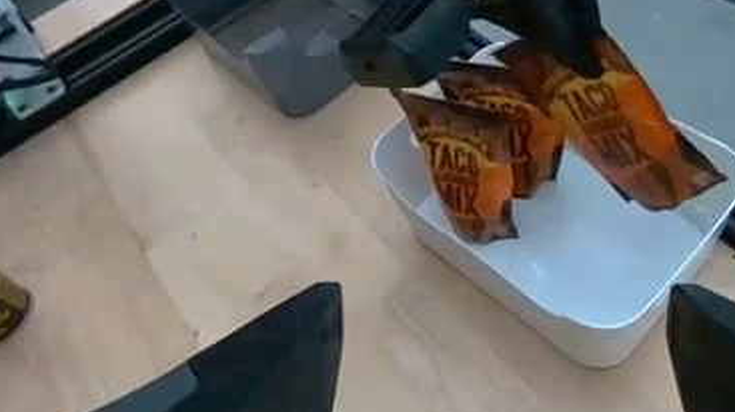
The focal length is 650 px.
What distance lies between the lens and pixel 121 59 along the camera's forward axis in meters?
0.66

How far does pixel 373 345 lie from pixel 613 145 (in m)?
0.20

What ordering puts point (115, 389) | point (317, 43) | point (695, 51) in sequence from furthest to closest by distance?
point (695, 51), point (317, 43), point (115, 389)

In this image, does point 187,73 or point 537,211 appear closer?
point 537,211

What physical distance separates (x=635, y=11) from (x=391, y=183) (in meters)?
1.56

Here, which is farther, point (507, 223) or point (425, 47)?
point (507, 223)

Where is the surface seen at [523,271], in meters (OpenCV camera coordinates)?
(0.104, 0.043, 0.419)

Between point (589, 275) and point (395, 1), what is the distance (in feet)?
0.77

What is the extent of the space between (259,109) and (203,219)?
0.380ft

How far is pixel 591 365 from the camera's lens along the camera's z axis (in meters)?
0.37

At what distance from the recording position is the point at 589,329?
31.5 centimetres

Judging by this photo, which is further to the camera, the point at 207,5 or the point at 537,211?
the point at 207,5

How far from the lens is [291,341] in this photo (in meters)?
0.08

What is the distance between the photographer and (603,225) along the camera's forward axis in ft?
1.38

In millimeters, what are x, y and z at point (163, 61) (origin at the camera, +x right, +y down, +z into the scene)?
(-200, -144, 665)

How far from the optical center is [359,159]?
0.52 metres

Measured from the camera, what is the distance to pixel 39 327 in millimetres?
510

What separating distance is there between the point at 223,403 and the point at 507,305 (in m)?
0.35

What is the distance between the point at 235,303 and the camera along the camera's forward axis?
47.3 centimetres

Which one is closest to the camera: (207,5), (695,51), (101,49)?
(207,5)

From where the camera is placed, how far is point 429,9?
235 millimetres

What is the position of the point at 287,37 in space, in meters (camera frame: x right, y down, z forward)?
(-0.075, -0.163, 0.634)

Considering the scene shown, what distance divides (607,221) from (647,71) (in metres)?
1.32
